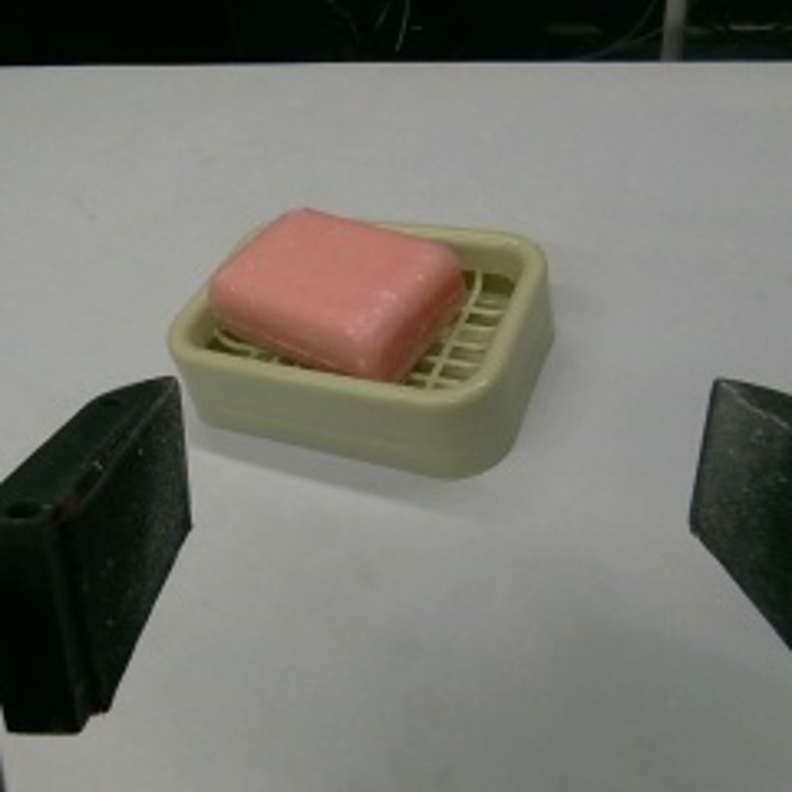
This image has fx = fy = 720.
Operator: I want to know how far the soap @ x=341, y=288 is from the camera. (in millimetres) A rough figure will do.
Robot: 228 millimeters
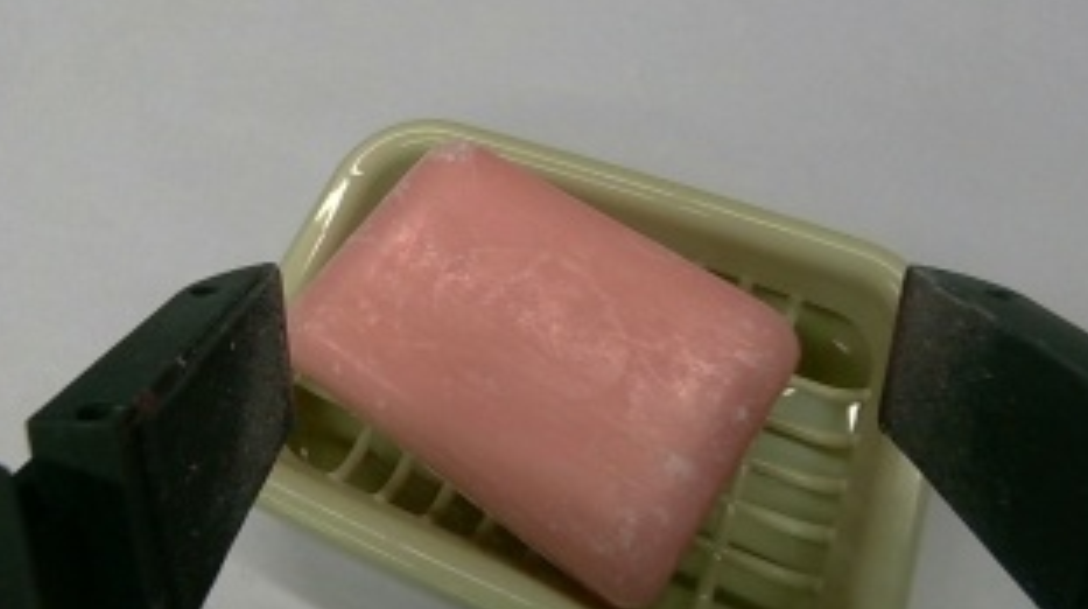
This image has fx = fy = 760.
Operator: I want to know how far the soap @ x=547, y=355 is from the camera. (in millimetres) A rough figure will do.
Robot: 121 millimeters
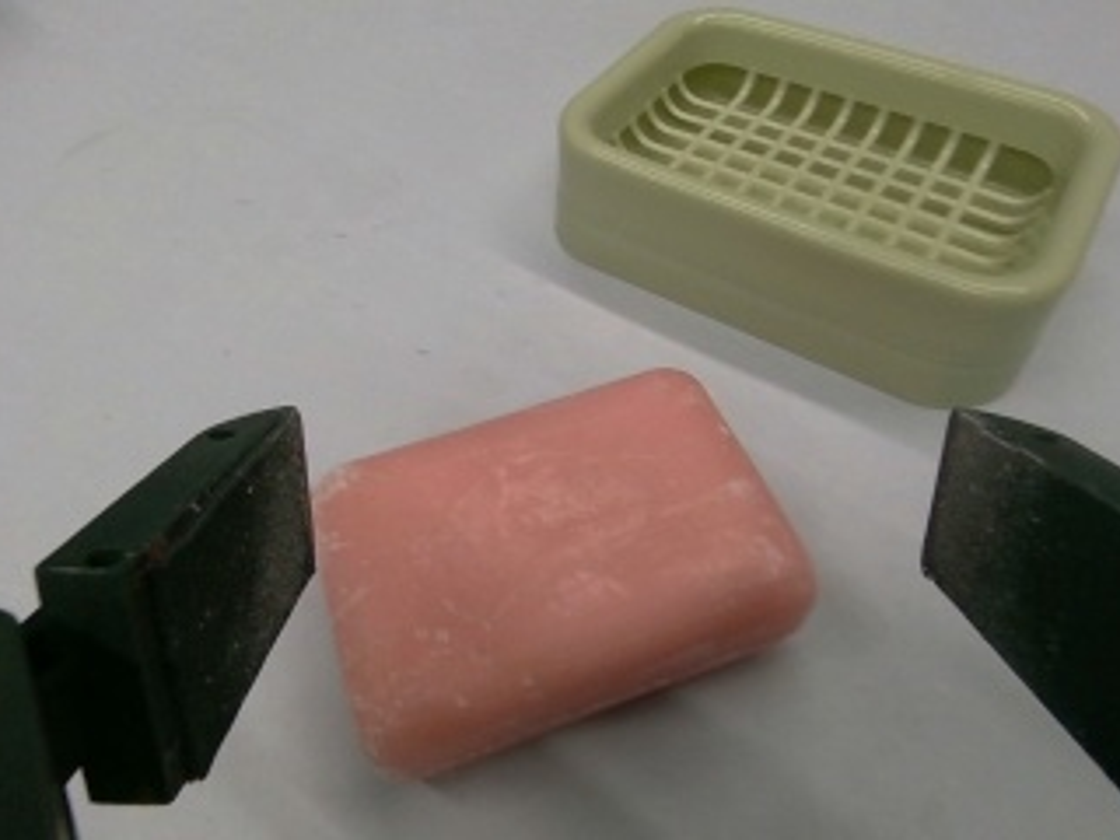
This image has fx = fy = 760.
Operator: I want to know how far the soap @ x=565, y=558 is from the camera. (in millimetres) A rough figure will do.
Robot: 122 millimeters
